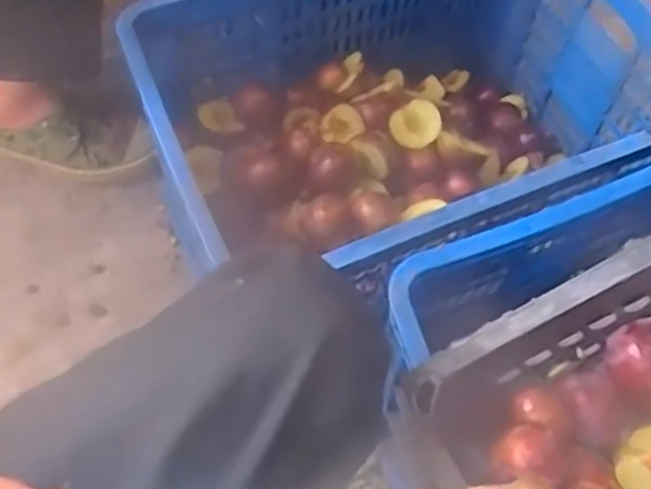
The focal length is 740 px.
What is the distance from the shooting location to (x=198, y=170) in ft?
2.823

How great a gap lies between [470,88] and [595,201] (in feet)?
1.520

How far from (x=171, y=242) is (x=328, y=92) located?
0.280 metres

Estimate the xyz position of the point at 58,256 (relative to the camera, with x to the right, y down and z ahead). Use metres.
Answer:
(-0.347, 0.013, 0.980)

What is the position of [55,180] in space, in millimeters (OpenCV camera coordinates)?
(-371, -89, 1023)

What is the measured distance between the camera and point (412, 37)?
3.245 feet

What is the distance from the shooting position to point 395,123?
847mm

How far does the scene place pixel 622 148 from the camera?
693 mm

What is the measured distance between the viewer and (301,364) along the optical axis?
0.410 m

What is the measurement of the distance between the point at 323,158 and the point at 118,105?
1.112 feet

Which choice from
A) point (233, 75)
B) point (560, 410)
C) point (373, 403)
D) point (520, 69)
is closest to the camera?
point (373, 403)

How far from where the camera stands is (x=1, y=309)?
0.945 m

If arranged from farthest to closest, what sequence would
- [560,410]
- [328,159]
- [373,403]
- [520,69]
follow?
[520,69], [328,159], [560,410], [373,403]

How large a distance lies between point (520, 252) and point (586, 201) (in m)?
0.074

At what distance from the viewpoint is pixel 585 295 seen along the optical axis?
0.460 meters

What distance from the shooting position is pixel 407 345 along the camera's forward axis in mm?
609

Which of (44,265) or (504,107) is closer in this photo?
(44,265)

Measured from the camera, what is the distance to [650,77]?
846mm

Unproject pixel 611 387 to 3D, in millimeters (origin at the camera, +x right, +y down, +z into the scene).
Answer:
(210, 103, 559)

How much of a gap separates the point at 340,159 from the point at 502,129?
1.070 feet

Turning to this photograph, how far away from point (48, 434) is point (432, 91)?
0.760 m

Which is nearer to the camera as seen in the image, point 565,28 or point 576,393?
point 576,393
